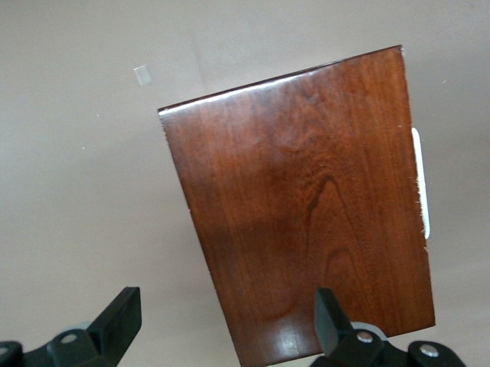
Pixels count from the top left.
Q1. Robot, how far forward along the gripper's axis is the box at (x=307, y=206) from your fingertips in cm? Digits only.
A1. 17.1

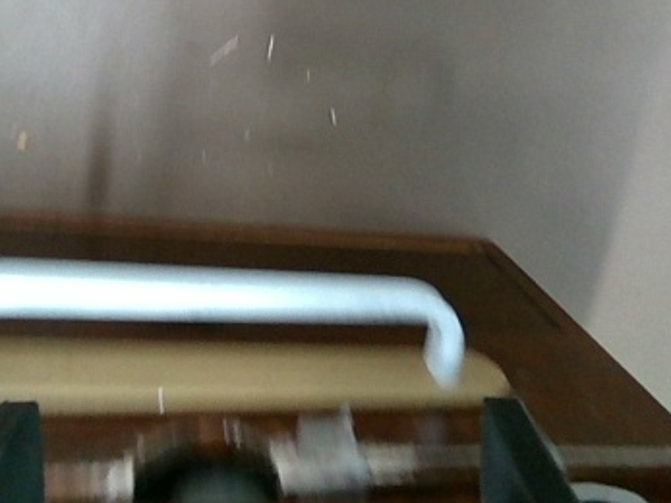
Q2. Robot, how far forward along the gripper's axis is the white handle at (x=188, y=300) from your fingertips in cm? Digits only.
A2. 6.8

